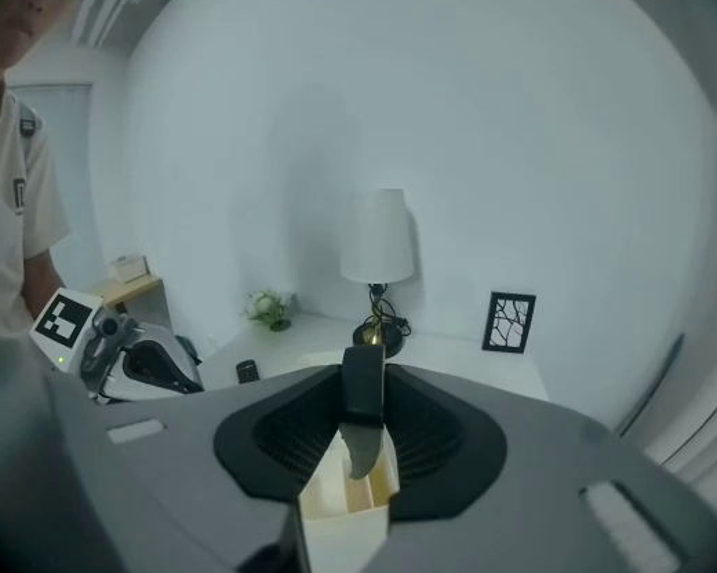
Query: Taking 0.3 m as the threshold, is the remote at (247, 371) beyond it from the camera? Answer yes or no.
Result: yes
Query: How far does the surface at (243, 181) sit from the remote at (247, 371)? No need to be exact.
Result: 0.58 m
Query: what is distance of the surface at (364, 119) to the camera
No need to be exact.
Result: 0.40 m
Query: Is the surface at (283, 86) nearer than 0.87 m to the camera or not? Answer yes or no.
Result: yes
